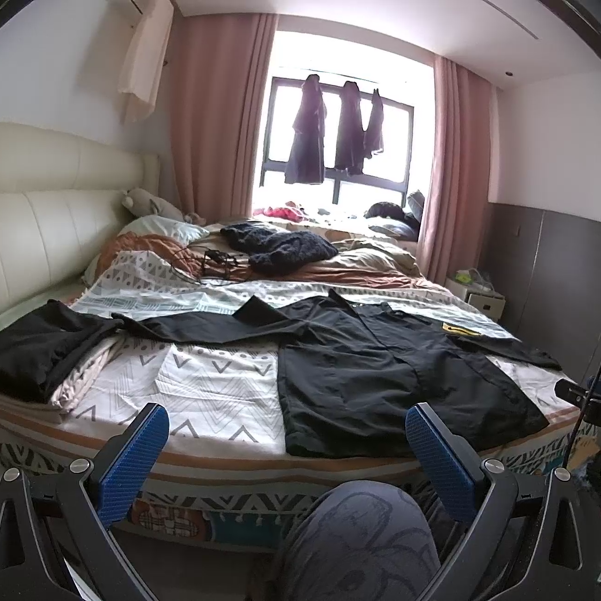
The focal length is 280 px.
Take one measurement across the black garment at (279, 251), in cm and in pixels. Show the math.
Physical size ≈ 50.6 cm
Opposite edges: (229, 244), (326, 258)
Apparent size = √((326 − 229)² + (258 − 244)²) = 98 px
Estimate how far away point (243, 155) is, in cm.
163.3
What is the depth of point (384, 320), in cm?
87.9
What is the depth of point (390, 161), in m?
2.568
